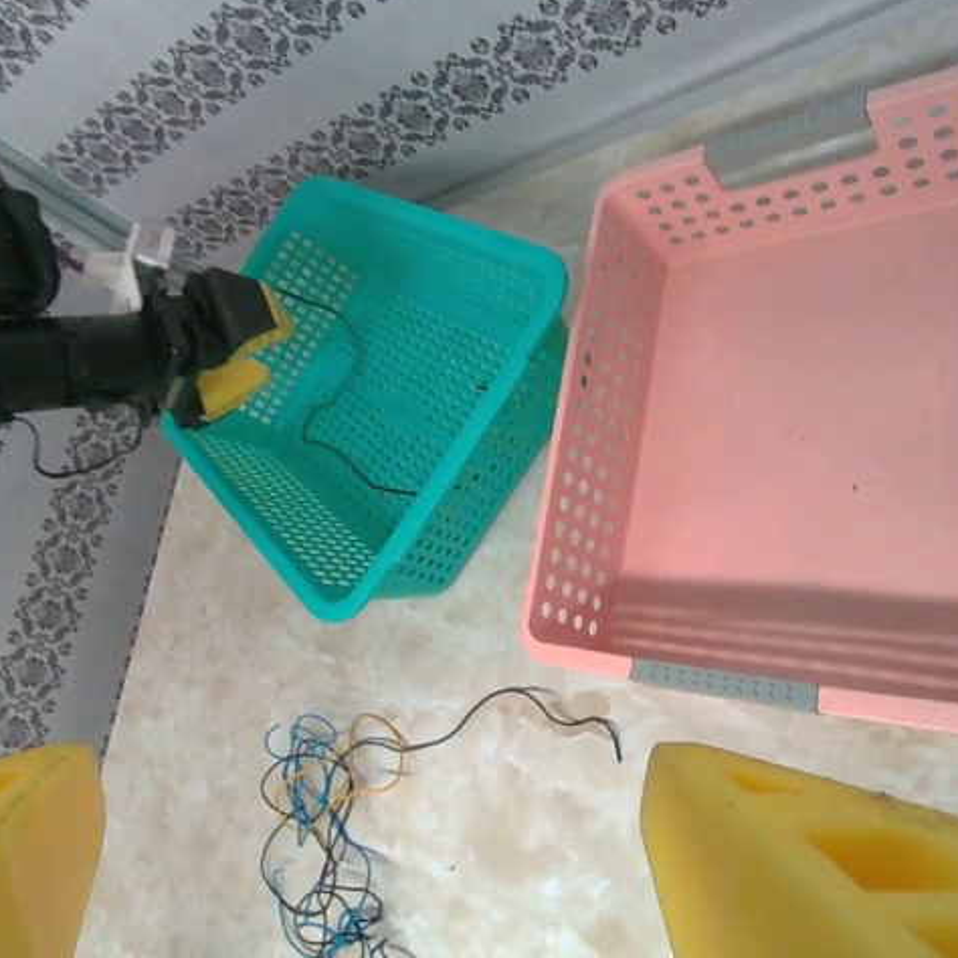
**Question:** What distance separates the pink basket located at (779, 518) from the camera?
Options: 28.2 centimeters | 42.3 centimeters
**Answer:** 42.3 centimeters

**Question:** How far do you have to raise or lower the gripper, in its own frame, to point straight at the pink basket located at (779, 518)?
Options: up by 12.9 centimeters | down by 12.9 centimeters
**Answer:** down by 12.9 centimeters

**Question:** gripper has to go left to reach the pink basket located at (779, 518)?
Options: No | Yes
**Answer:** No

